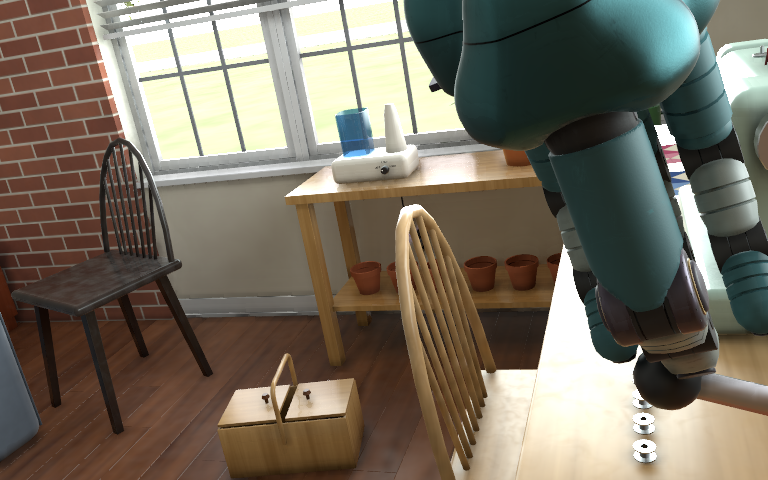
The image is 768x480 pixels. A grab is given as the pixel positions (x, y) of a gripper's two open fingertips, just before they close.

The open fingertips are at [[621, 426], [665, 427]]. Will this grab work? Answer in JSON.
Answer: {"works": true}

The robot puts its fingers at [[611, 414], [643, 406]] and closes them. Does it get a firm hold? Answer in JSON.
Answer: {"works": false, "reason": "misses"}

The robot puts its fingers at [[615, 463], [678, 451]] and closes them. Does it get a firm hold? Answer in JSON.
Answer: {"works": true}

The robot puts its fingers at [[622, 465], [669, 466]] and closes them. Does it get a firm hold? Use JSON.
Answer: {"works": false, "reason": "slips"}

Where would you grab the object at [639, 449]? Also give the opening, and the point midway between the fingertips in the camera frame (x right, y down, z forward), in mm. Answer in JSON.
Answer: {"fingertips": [[621, 453], [668, 455]], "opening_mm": 42, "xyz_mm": [249, 204, 695]}

